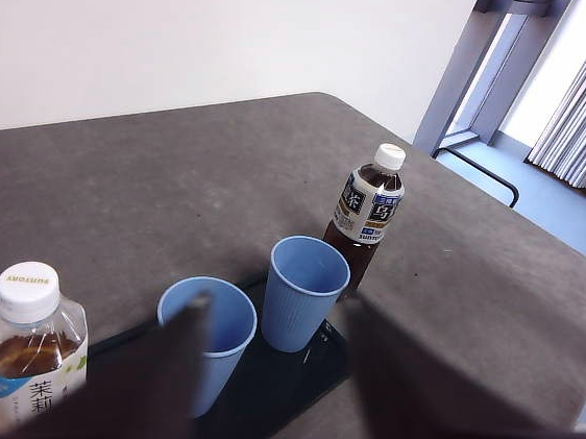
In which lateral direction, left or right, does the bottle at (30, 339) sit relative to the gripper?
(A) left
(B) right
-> A
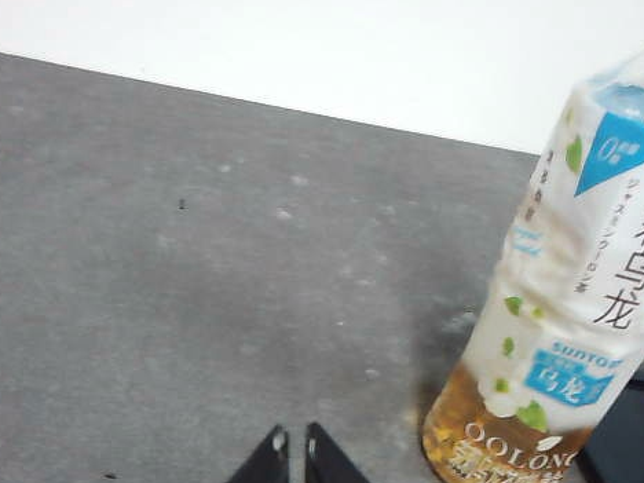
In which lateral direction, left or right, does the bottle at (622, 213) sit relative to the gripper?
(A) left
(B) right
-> B
